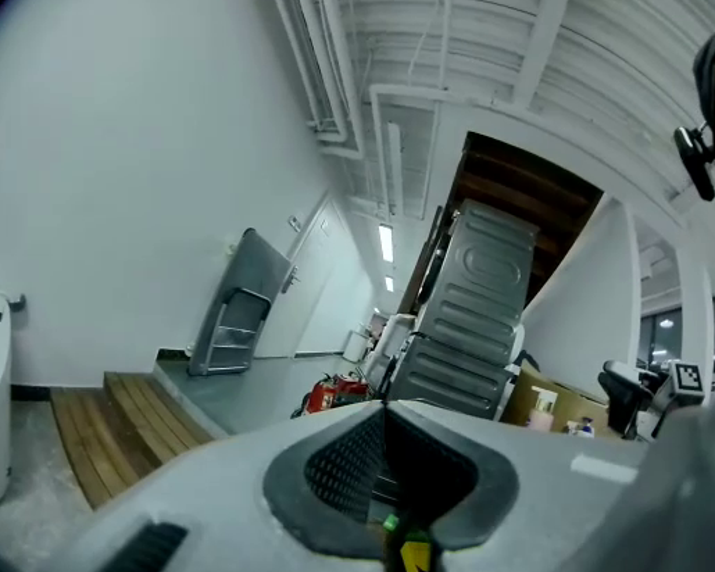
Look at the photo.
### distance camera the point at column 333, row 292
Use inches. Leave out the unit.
143.6

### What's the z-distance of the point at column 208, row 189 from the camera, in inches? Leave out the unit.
46.4

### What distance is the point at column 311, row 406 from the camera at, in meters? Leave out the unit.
1.019

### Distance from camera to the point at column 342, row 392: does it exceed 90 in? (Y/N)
N

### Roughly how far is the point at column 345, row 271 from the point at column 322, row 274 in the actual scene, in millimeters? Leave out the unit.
773

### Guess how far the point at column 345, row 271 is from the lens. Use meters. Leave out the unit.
3.759

